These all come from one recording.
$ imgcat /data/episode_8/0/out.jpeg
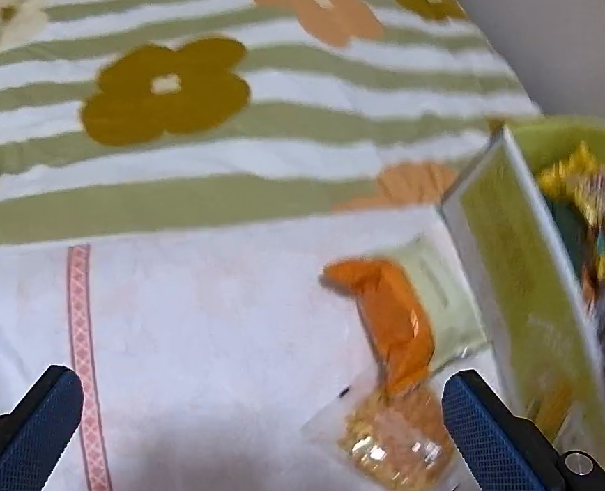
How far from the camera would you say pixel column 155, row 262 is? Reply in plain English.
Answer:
Measured from the camera, pixel column 155, row 262 is 32.5 cm away.
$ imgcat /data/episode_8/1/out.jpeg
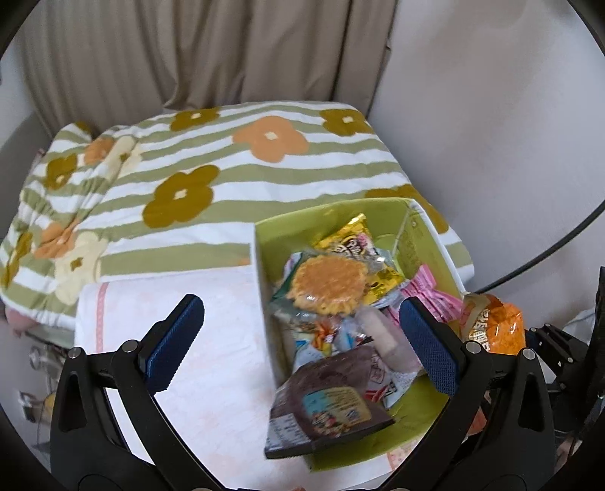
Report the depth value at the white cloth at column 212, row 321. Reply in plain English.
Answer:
The distance from the camera to the white cloth at column 212, row 321 is 33.1 cm.
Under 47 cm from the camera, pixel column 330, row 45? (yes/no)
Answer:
no
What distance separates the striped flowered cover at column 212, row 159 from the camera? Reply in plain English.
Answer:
The striped flowered cover at column 212, row 159 lies at roughly 75.7 cm from the camera.
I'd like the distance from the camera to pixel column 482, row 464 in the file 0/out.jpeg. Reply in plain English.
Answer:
Relative to the camera, pixel column 482, row 464 in the file 0/out.jpeg sits at a depth of 8.6 cm.
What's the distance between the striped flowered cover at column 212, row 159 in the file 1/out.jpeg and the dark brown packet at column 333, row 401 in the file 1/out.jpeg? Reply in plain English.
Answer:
The striped flowered cover at column 212, row 159 in the file 1/out.jpeg and the dark brown packet at column 333, row 401 in the file 1/out.jpeg sit about 80.5 cm from each other.
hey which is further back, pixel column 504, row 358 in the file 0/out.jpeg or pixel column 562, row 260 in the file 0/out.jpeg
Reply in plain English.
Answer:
As for pixel column 504, row 358 in the file 0/out.jpeg and pixel column 562, row 260 in the file 0/out.jpeg, the farther away is pixel column 504, row 358 in the file 0/out.jpeg.
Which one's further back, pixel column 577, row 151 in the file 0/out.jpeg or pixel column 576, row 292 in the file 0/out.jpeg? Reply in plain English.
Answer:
Between pixel column 577, row 151 in the file 0/out.jpeg and pixel column 576, row 292 in the file 0/out.jpeg, the more distant from the lens is pixel column 577, row 151 in the file 0/out.jpeg.
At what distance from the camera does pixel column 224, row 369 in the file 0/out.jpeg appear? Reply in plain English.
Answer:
The distance between the lens and pixel column 224, row 369 in the file 0/out.jpeg is 29.9 cm.
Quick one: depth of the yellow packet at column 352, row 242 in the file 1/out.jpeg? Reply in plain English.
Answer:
The yellow packet at column 352, row 242 in the file 1/out.jpeg sits 31.1 cm from the camera.
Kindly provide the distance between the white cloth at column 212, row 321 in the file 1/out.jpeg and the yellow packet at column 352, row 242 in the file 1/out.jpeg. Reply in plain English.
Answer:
Straight-line distance, the white cloth at column 212, row 321 in the file 1/out.jpeg to the yellow packet at column 352, row 242 in the file 1/out.jpeg: 24.8 cm.
